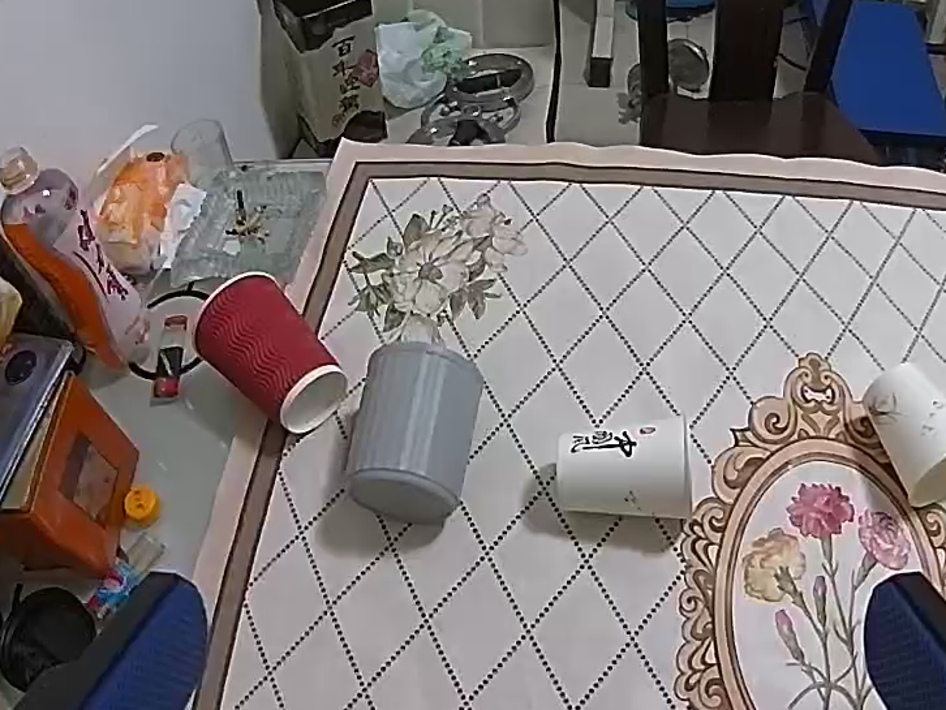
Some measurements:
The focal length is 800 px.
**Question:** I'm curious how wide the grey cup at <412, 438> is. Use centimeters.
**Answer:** About 7.8 cm

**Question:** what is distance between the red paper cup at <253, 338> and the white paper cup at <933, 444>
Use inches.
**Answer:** About 19.1 in

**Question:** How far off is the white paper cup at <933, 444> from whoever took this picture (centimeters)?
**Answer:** About 49.0 cm

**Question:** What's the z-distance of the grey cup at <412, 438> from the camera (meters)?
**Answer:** About 0.508 m

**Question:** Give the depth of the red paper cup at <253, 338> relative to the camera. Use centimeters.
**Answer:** About 56.3 cm

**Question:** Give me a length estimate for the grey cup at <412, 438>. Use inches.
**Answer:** About 4.7 in

